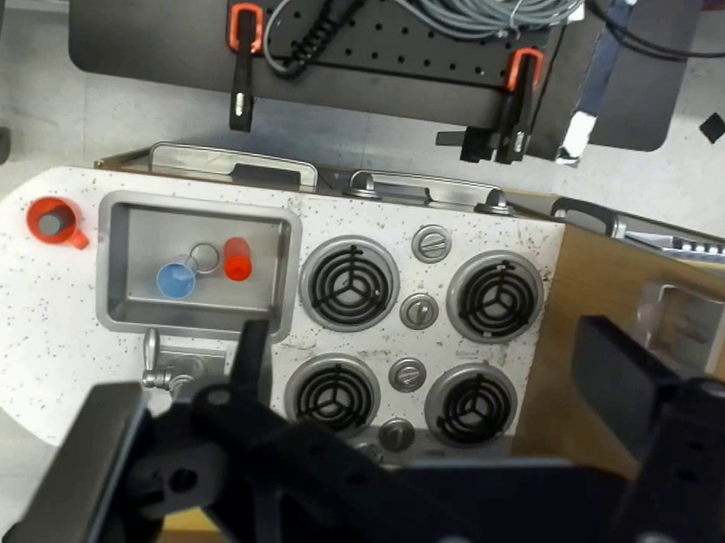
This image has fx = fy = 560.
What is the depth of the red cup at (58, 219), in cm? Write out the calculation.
True size ≈ 5.4 cm
Endpoints: (55, 244), (62, 198)
Size in the image = √((62 − 55)² + (244 − 198)²) = 47 px
Distance = focal length × true size / size in the image = 560 × 5.4 / 47 = 64.3 cm
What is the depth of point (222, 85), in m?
0.527
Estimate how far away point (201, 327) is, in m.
0.739
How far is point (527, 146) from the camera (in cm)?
56.4
